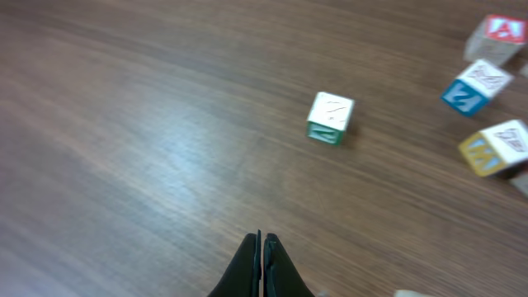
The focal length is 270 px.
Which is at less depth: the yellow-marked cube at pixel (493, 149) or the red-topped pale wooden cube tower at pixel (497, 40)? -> Between the yellow-marked cube at pixel (493, 149) and the red-topped pale wooden cube tower at pixel (497, 40), the one that comes first in depth is the yellow-marked cube.
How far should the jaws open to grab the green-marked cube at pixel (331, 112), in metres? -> Width-wise, the green-marked cube at pixel (331, 112) comes in at 0.031 metres.
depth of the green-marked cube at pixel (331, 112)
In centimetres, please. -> Relative to the camera, the green-marked cube at pixel (331, 112) sits at a depth of 22.0 centimetres.
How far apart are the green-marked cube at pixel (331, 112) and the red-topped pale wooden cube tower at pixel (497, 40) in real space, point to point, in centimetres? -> distance from the green-marked cube at pixel (331, 112) to the red-topped pale wooden cube tower at pixel (497, 40) is roughly 17.0 centimetres
